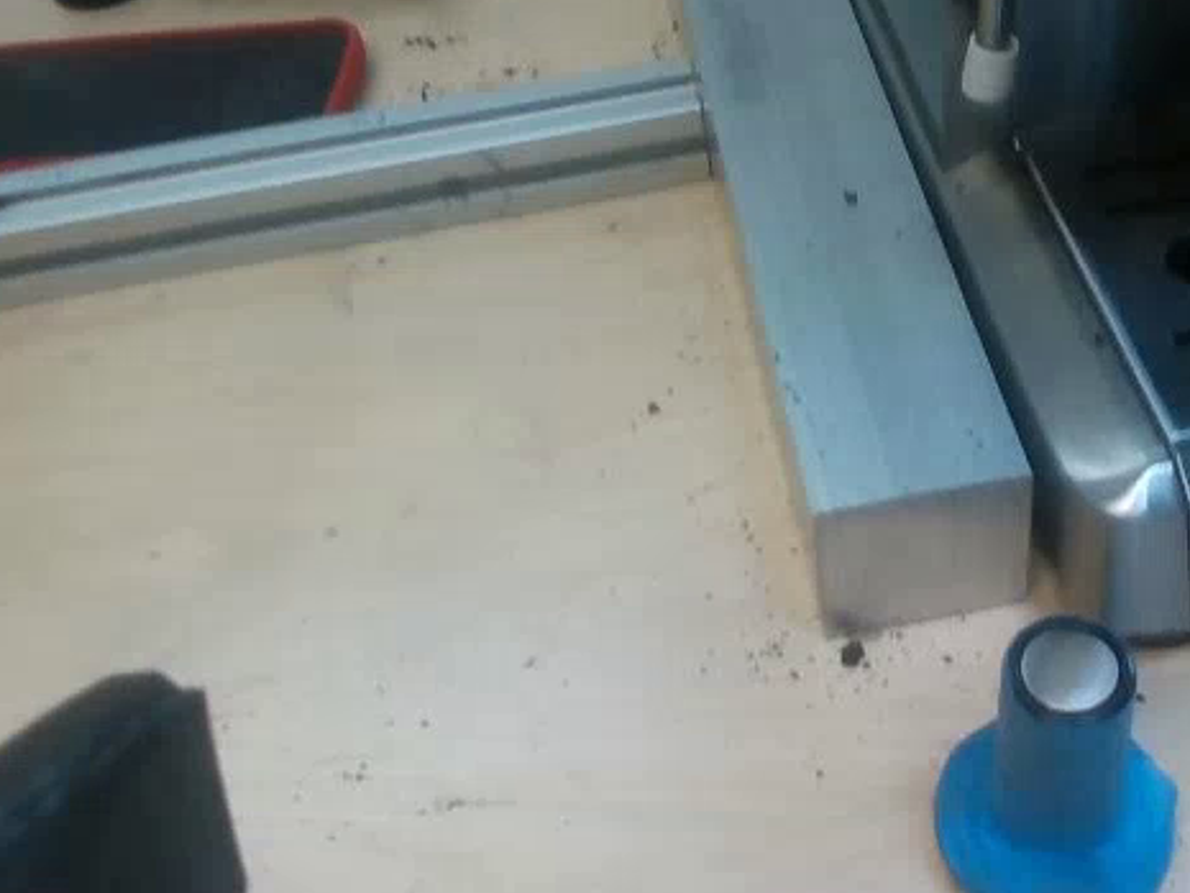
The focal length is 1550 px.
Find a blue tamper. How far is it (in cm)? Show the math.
Pixel: (1053, 802)
Edge pixels: (975, 732), (1172, 840)
Size in pixels = sqrt((1172 - 975)**2 + (840 - 732)**2) = 225 px
True size ~ 4.6 cm
Depth = focal length * true size / size in pixels = 1550 * 4.6 / 225 = 31.7 cm
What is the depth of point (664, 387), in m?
0.442
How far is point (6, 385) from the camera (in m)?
0.464
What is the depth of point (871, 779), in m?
0.353
